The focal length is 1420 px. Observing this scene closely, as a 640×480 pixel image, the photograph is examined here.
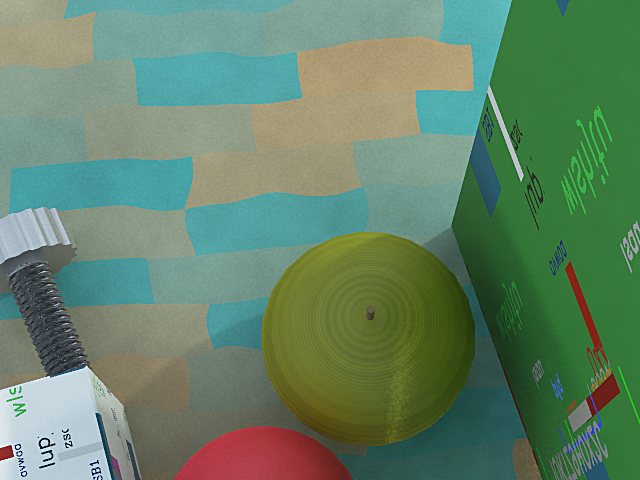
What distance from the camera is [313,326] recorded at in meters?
0.45

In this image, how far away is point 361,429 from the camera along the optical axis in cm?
45.5

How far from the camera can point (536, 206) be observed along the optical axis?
14.87 inches

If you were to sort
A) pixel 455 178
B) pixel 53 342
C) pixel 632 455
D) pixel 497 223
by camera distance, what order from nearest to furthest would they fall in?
pixel 632 455 < pixel 497 223 < pixel 53 342 < pixel 455 178

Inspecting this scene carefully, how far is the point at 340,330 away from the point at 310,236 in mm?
82

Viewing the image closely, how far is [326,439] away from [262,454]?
2.50 inches

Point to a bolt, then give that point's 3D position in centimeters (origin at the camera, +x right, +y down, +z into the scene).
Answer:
[34, 286], at (-9.9, 1.6, 49.2)

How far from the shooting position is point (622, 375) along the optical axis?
34.3 cm

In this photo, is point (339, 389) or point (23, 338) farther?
point (23, 338)

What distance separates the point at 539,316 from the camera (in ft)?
1.37

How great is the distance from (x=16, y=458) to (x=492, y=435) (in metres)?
0.17

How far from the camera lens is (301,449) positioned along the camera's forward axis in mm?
447

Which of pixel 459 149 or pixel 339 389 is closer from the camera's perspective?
pixel 339 389

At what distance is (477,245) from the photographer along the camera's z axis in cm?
48.0

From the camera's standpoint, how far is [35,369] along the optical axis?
20.04 inches

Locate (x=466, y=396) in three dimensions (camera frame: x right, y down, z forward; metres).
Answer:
(0.052, 0.056, 0.504)

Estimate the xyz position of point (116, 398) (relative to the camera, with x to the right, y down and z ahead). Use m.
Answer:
(-0.070, 0.055, 0.488)

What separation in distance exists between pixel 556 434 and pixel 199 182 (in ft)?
0.55
